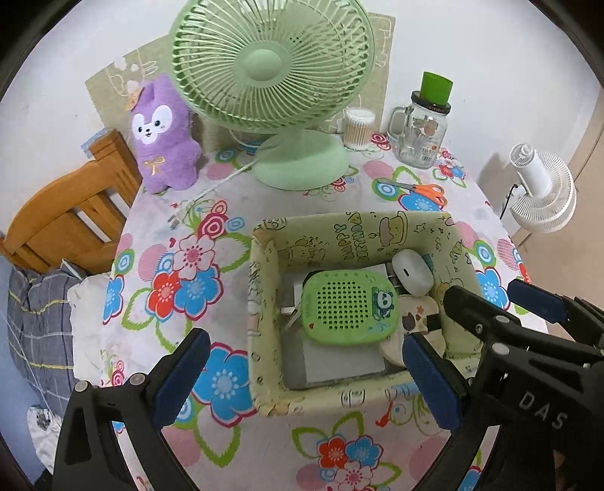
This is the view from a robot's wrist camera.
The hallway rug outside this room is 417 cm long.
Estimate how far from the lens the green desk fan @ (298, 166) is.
358 mm
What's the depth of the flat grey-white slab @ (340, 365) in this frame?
193 mm
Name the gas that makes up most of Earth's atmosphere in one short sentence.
Nitrogen makes up most of Earth's atmosphere.
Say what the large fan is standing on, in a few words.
A table with a floral cloth
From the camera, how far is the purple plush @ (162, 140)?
293 mm
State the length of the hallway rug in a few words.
417 cm
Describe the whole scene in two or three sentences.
A table with a colourful floral cloth holds a big green fan, a purple plush toy, a glass jar mug with a green lid and a fabric-lined basket of small items. A smaller white fan is at the right and a wooden bed frame is at the left. Black gripper jaws reach in from the lower edges.
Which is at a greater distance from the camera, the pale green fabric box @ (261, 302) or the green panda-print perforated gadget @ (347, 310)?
The green panda-print perforated gadget
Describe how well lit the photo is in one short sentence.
The scene is brightly and fairly evenly lit.
